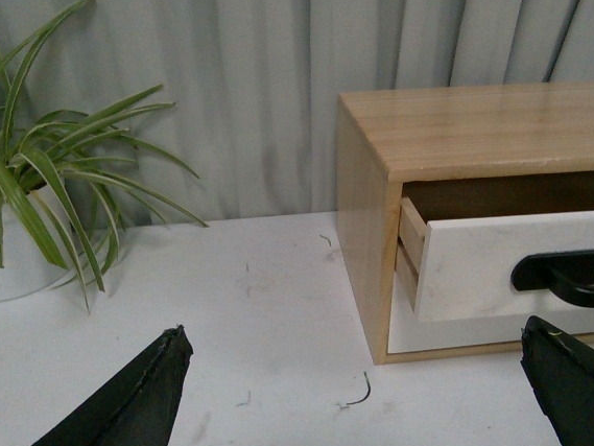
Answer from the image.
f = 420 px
Estimate the camera's range to the potted plant at <34, 208>.
About 460 millimeters.
So how far away from us is the table at <265, 323> in this picture?
About 471 millimeters.
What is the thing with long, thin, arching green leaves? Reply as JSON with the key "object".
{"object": "plant"}
What's the straight distance from point <5, 88> over to the potted plant at <34, 208>?
About 186 millimeters.
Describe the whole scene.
A small wooden cabinet with a white-fronted drawer stands on a white, marked surface, and a leafy green plant in a white pot is on the left. Pale grey curtain-like fabric hangs behind them. Two black gripper fingers reach in from the bottom of the view.
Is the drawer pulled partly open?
Yes, the drawer is partly open.
